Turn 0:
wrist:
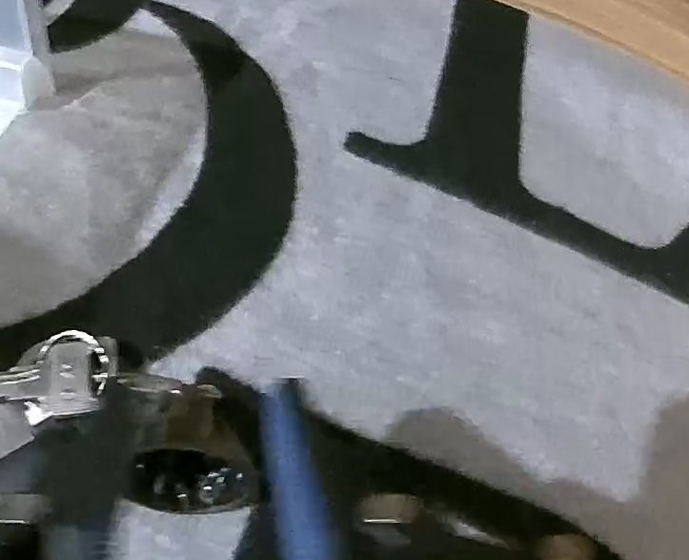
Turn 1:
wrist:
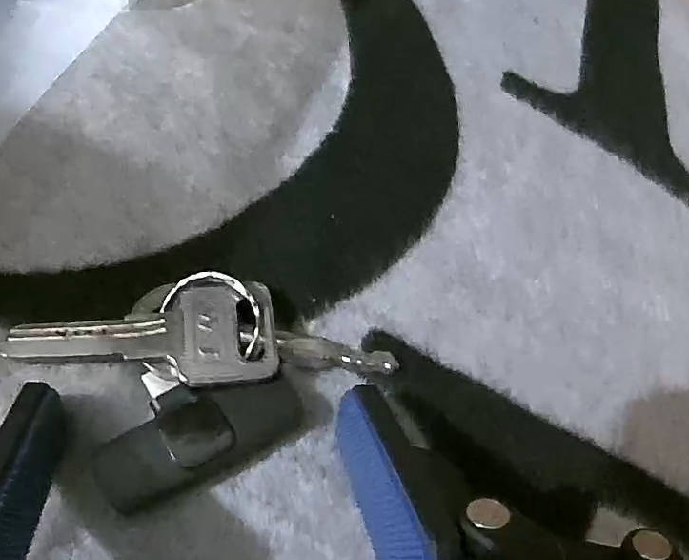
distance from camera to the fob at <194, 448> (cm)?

11.4

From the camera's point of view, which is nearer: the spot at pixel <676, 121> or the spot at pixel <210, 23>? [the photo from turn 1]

spot at pixel <210, 23>

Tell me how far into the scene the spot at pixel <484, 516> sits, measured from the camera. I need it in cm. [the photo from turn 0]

16.0

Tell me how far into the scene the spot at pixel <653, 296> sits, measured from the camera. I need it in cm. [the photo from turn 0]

21.7

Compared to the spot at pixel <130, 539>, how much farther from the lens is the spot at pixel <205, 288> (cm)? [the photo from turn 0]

4.5

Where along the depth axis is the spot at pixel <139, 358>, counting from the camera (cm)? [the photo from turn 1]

12.1

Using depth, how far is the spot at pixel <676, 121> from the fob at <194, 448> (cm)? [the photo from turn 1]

21.3

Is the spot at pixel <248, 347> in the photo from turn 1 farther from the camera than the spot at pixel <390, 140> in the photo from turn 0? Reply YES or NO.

NO

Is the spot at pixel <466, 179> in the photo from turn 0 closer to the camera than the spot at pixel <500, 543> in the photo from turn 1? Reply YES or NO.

NO

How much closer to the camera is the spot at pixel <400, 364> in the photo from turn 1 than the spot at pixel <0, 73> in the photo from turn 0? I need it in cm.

4.4

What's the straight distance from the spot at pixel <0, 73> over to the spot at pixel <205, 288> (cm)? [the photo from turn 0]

11.3

